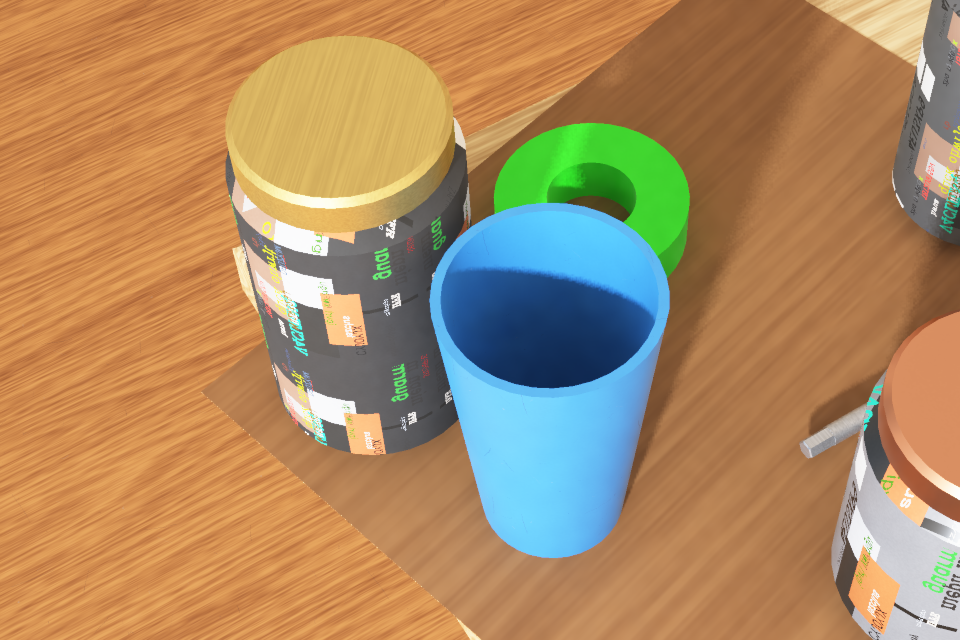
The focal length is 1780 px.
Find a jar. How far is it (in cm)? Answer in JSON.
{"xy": [350, 234], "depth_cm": 50.2}
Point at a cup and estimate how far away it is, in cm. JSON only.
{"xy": [550, 331], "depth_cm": 55.5}
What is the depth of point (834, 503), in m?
0.582
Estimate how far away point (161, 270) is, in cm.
169.7
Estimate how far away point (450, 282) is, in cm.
50.8
